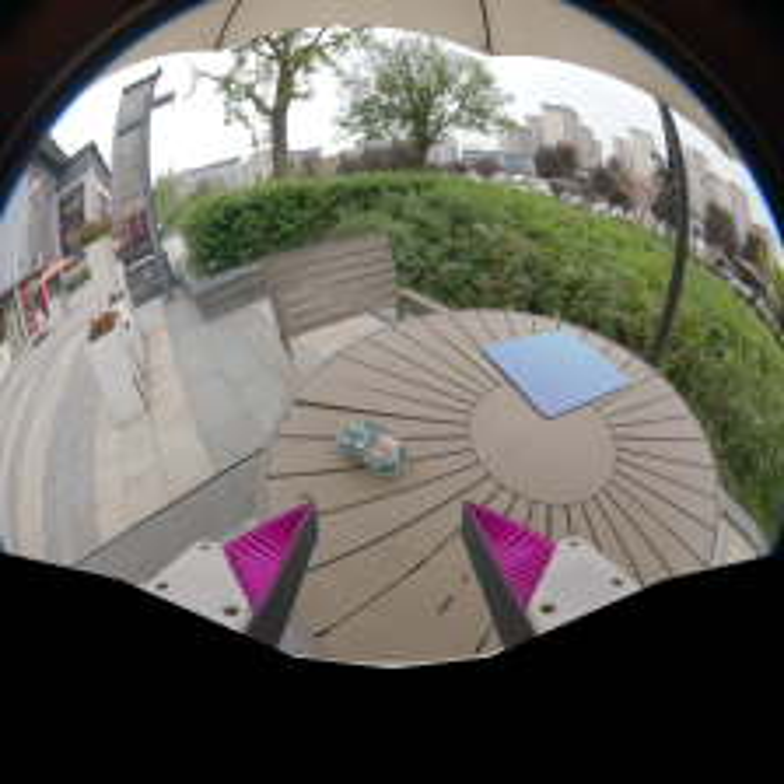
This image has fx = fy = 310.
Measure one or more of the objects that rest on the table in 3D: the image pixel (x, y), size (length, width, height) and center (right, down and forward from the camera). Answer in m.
green toy car: [383, 453]; [0.090, 0.049, 0.029]; [-0.026, 0.070, 0.384] m

